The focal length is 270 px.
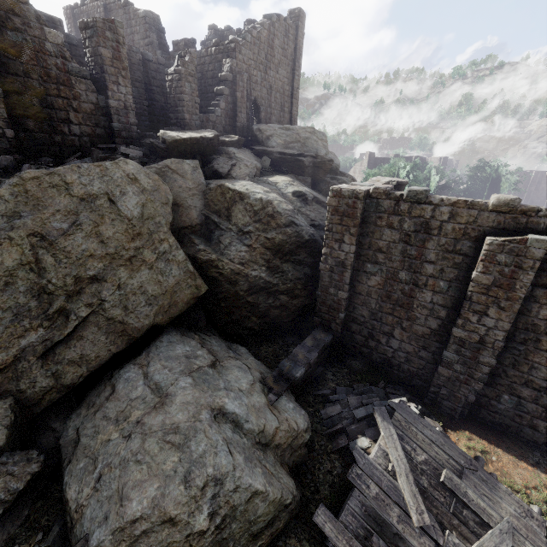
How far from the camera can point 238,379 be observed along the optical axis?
8766 mm

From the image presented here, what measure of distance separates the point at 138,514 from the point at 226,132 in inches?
854

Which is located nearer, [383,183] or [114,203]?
[114,203]

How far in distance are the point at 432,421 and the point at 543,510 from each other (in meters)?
2.94

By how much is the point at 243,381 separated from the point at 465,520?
21.0 feet

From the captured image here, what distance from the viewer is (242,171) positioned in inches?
566

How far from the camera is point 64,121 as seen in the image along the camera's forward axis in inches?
468

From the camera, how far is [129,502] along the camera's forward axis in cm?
538

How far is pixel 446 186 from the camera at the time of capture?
146 feet

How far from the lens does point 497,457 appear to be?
861cm

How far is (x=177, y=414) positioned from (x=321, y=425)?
4833mm

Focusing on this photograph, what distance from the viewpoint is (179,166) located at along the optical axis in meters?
12.1

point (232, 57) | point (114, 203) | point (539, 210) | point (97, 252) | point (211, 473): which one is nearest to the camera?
point (211, 473)

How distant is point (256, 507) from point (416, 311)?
783 centimetres

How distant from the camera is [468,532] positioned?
20.8 ft

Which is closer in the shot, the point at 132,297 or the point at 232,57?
the point at 132,297

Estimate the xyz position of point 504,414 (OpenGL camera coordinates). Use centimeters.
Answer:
(788, -479, -932)

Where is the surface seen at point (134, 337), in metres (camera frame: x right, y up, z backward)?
(-4.72, -2.16, -9.29)

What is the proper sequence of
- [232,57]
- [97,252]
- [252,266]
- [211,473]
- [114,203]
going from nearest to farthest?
[211,473] < [97,252] < [114,203] < [252,266] < [232,57]

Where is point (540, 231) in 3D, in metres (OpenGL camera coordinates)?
(7.27, 1.15, -7.44)

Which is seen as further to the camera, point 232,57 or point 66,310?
point 232,57

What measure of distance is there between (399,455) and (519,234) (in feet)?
22.7

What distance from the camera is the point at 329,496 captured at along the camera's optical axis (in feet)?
23.2
